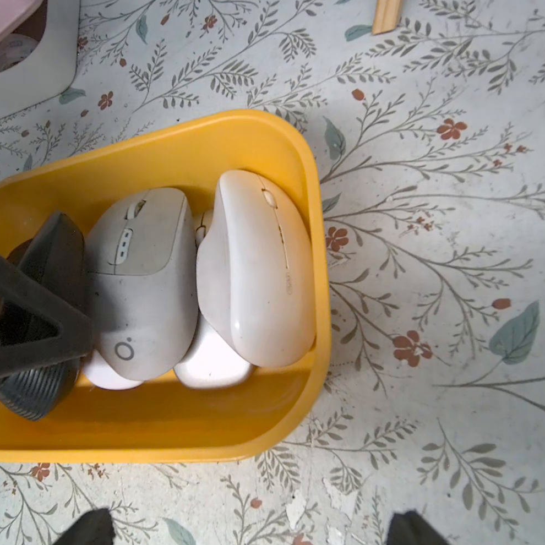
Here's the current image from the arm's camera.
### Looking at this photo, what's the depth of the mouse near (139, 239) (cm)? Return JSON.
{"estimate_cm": 20}

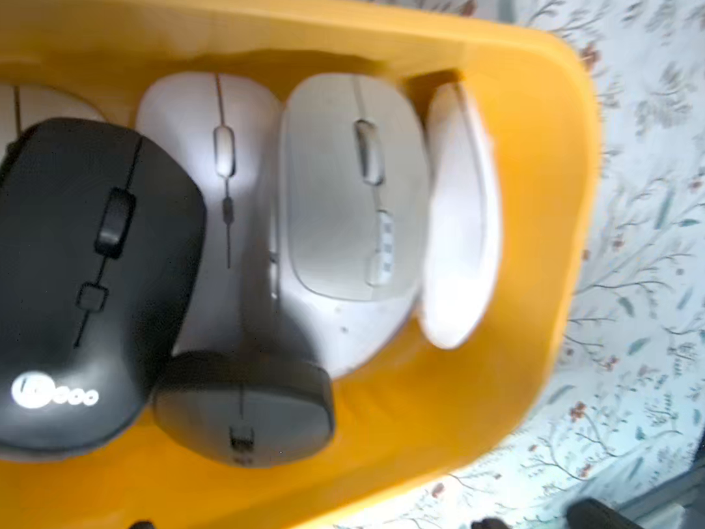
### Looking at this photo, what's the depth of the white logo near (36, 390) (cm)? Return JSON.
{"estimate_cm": 11}

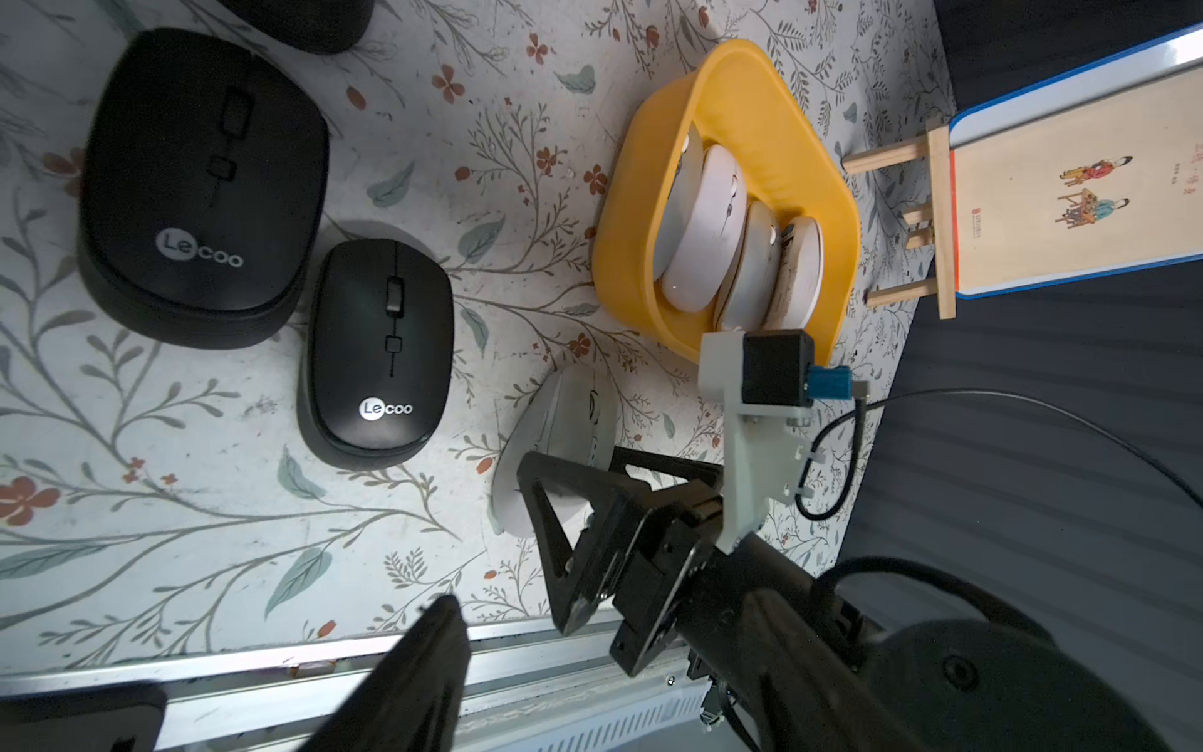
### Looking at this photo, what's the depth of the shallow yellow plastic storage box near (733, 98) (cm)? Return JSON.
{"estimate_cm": 26}

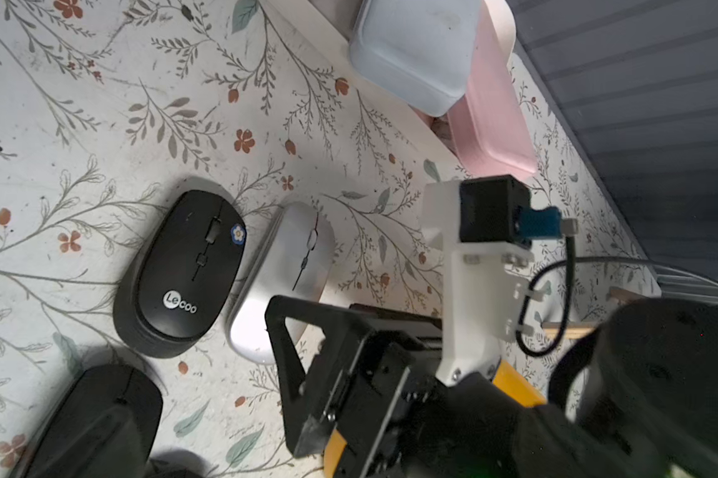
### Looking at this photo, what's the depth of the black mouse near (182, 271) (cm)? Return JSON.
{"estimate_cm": 24}

